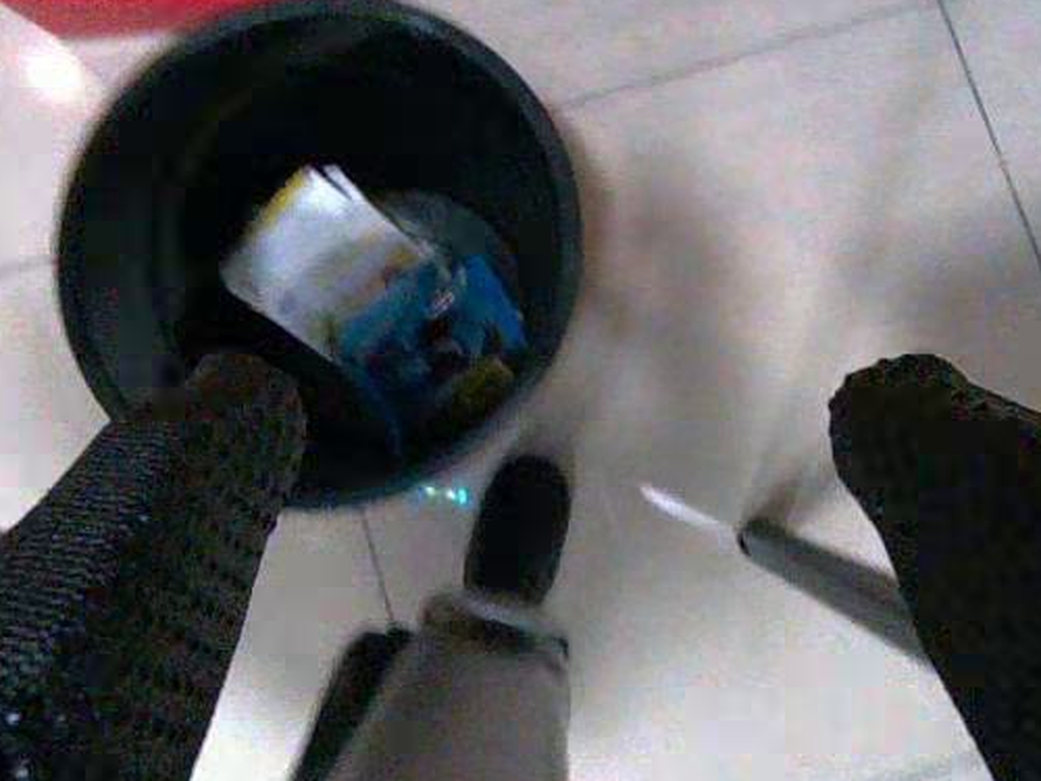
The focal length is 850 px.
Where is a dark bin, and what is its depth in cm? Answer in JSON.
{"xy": [178, 194], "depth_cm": 50.4}
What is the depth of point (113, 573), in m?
0.062
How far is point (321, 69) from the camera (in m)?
0.494
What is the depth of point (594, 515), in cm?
64.1
